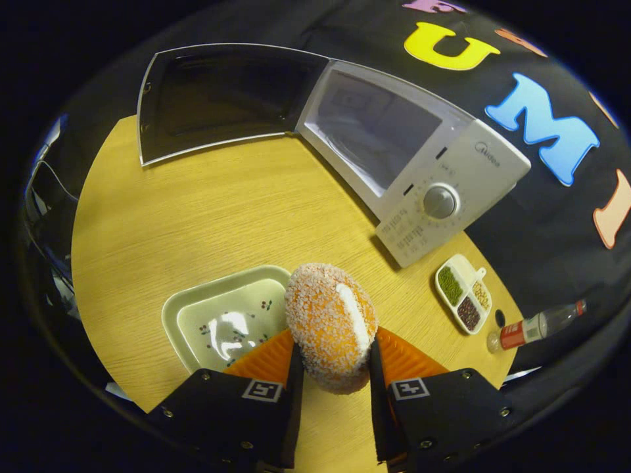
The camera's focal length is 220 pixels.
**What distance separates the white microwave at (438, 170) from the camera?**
198 mm

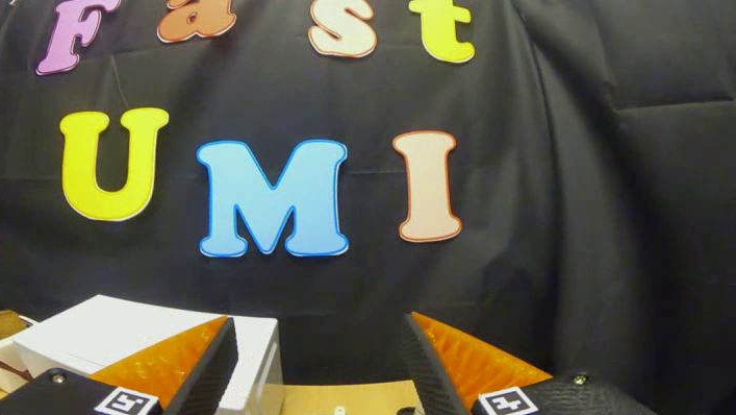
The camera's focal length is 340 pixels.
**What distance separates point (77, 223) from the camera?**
597 mm

